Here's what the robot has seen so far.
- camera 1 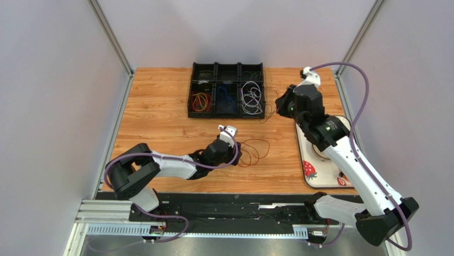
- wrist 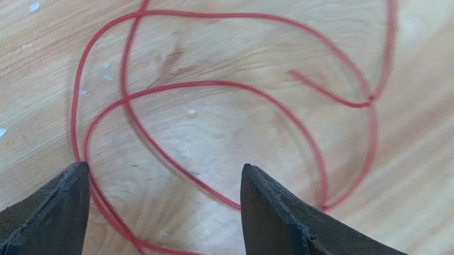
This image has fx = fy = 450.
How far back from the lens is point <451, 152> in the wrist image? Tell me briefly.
Looks like 22.6 cm.

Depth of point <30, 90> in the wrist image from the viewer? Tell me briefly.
It's roughly 16.5 cm from the lens.

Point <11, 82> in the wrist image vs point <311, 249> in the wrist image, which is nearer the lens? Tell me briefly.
It's point <311, 249> in the wrist image.

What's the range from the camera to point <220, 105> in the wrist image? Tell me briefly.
The depth is 19.1 cm.

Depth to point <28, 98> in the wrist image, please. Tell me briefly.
The camera is 16.5 cm from point <28, 98> in the wrist image.

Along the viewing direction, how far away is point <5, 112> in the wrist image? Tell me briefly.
It's about 16.1 cm away.

